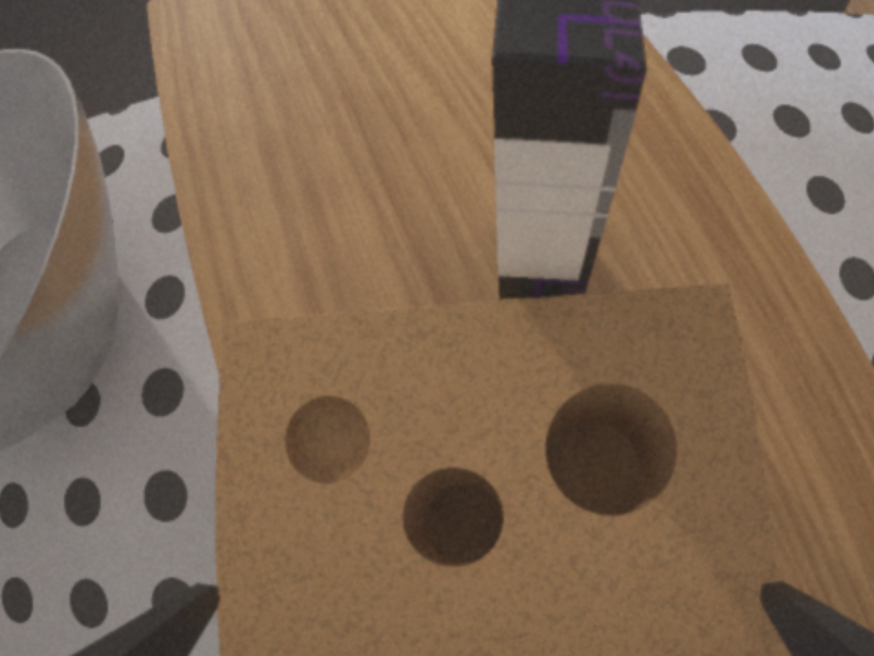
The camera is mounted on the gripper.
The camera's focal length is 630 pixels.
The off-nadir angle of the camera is 21 deg.
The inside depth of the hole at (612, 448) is 4.4 centimetres.
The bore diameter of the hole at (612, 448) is 3.2 centimetres.
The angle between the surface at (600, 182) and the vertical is 0 deg.
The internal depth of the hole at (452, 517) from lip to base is 4.0 centimetres.
